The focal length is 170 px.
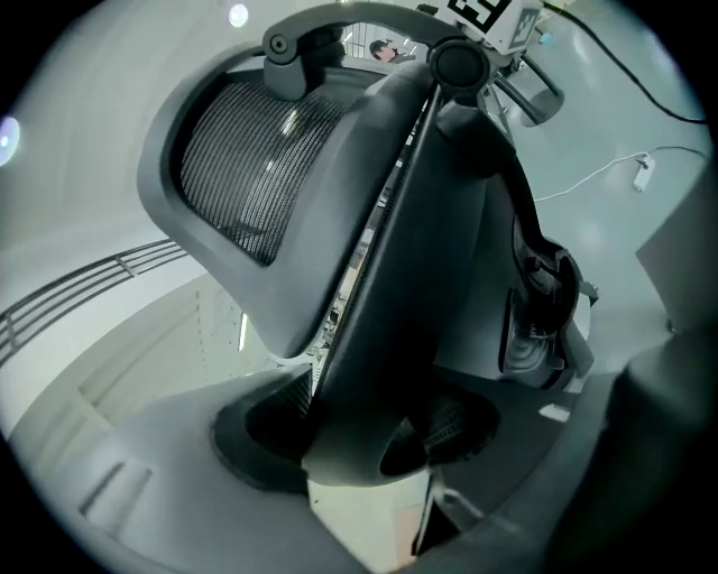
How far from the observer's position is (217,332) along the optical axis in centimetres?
230.2

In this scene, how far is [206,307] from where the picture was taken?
1857 millimetres

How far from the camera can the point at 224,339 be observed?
2658 millimetres
